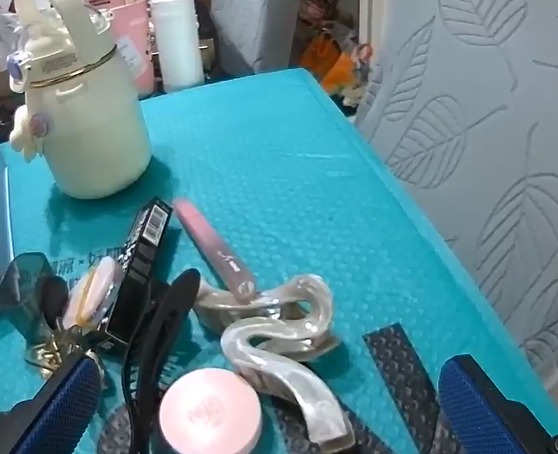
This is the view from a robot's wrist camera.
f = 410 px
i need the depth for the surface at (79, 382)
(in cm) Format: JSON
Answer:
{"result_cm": 9.1}
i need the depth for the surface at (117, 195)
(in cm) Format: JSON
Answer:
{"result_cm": 34.0}
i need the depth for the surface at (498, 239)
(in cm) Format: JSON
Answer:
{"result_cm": 30.9}
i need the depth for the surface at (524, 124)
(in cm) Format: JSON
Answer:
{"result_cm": 29.4}
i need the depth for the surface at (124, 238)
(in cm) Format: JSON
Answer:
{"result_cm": 30.1}
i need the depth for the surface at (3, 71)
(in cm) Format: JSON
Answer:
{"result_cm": 46.9}
